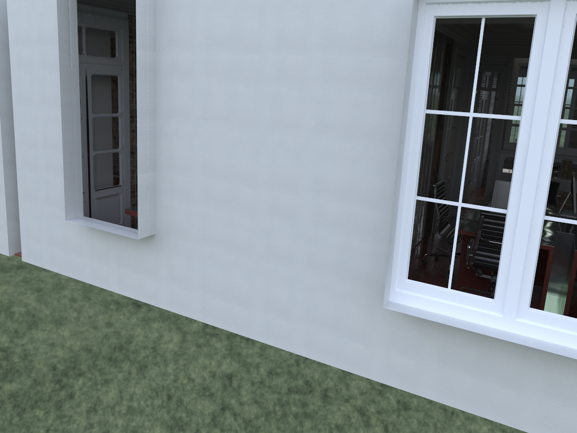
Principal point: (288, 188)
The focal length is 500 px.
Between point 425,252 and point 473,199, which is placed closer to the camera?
point 425,252

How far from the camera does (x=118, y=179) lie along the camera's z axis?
9882mm

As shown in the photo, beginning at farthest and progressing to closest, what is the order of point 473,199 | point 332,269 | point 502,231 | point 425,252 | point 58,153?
point 473,199 → point 425,252 → point 58,153 → point 502,231 → point 332,269

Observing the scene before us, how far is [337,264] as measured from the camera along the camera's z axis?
3654 mm

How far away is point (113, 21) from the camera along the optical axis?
18.8ft

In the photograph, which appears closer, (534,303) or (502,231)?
(502,231)

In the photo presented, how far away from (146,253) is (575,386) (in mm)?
3475

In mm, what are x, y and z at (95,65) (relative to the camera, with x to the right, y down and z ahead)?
(-2176, -1392, 5626)

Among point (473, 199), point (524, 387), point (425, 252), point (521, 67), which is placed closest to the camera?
point (524, 387)

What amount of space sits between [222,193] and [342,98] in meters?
1.29

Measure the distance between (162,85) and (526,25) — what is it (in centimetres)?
505

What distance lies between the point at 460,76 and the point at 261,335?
18.5 feet

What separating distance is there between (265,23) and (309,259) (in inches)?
69.8

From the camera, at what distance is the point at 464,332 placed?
3.27 meters

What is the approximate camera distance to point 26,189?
17.5ft

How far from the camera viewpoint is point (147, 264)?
4.61 metres

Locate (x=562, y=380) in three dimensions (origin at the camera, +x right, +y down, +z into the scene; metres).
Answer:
(1.66, 1.17, 3.03)

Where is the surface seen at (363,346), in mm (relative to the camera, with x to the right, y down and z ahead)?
(547, 1155, 3654)

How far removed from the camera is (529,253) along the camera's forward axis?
2.89m

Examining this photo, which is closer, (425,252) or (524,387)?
(524,387)

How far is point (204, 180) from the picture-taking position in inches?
163

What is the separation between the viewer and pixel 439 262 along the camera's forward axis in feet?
20.4

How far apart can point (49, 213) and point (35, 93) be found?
4.02 ft
